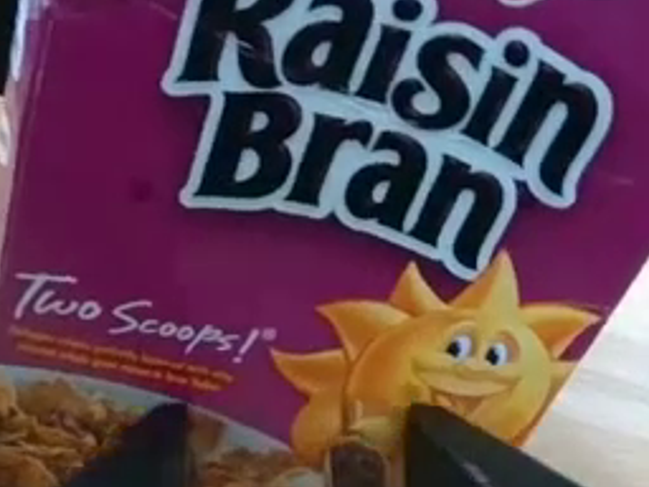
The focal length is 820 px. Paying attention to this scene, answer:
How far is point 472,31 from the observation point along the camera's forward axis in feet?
0.240

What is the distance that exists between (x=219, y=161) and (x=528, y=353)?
4.2cm

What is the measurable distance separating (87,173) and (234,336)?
0.081ft

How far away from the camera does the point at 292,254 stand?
0.085 metres

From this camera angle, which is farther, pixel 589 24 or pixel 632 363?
pixel 632 363

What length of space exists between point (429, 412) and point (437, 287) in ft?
0.068

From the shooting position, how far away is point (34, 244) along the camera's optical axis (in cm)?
8.2

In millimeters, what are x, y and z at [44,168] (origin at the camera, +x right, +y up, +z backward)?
(-27, 7, -77)

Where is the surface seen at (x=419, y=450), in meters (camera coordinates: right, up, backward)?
(0.011, -0.025, -0.099)

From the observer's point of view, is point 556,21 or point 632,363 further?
point 632,363

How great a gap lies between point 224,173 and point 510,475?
42 mm

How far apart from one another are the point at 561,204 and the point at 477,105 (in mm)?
15

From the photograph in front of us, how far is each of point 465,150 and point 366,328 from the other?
0.023 m

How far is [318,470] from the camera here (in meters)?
0.104

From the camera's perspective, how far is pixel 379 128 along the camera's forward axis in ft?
0.254

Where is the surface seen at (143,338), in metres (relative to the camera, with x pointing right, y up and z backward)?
(-0.020, -0.011, -0.090)

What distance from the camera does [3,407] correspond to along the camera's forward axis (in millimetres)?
94

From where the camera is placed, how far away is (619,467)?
0.664ft

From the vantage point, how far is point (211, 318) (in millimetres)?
89

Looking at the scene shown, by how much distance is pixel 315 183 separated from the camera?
0.263ft
